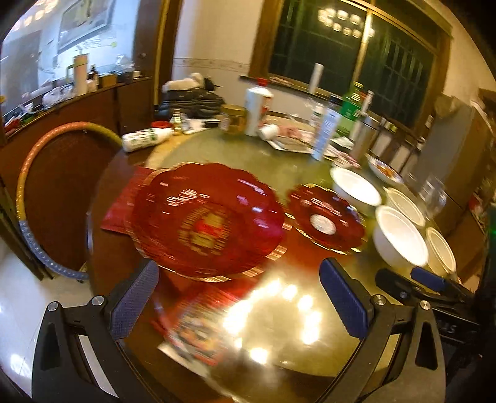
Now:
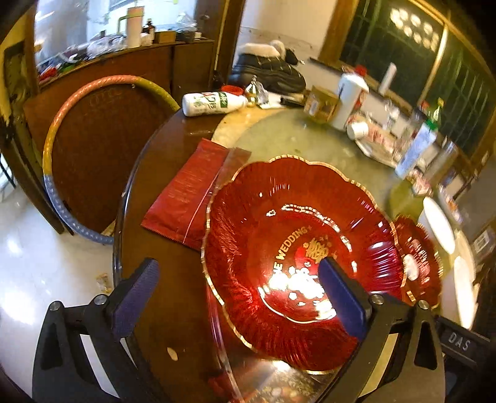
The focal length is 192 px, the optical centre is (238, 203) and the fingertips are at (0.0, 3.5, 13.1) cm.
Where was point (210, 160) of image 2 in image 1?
[142, 180]
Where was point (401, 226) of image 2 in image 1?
[308, 193]
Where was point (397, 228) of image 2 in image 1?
[302, 196]
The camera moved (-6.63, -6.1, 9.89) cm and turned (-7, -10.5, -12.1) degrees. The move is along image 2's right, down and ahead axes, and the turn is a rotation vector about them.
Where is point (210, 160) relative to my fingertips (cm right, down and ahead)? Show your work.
Match in image 1: (142, 180)
Lens distortion: too large to triangulate
Depth by eye ≈ 26.8 cm
Right of the camera ≈ -4.1 cm
Down from the camera ≈ -6.1 cm
Offset = (right, down, depth) - fingertips = (-4.1, -6.1, 26.8) - (0.0, 3.5, 13.1) = (-4.1, -9.6, 13.7) cm
Between the fingers? no
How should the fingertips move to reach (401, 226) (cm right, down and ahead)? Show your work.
Match in image 1: (308, 193)
Lens distortion: too large to triangulate
Depth by eye ≈ 20.3 cm
Right of the camera ≈ 23.8 cm
Down from the camera ≈ 3.3 cm
Offset = (right, down, depth) - fingertips = (23.8, 3.3, 20.3) - (0.0, 3.5, 13.1) = (23.8, -0.2, 7.2) cm
Between the fingers? no
